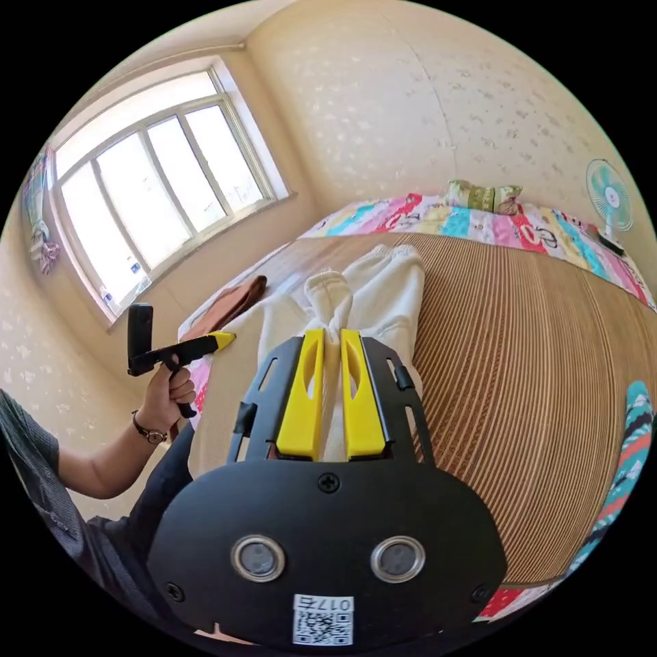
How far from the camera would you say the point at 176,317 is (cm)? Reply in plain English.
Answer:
Depth: 107.5 centimetres.
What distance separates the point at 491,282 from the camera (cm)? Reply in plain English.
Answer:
About 36.1 centimetres from the camera.
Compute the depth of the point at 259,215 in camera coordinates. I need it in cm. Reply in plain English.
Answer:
Depth: 128.4 centimetres.
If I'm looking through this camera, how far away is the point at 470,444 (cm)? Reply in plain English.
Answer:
Its depth is about 19.1 centimetres.
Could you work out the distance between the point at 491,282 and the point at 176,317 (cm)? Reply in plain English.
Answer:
About 161.5 centimetres, straight-line.
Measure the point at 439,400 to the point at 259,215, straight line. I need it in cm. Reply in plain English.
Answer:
Just about 162.7 centimetres.
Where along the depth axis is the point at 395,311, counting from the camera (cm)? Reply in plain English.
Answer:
It's 33.5 centimetres away.
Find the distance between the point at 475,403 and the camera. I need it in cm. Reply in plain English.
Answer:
It's about 22.4 centimetres away.
